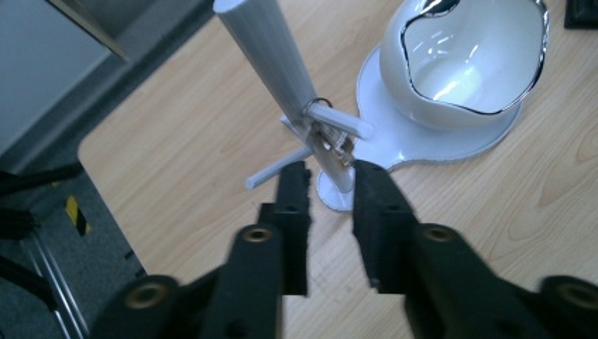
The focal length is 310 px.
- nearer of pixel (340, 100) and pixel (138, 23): pixel (340, 100)
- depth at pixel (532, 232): 27.6 centimeters
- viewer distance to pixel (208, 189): 36.9 centimeters
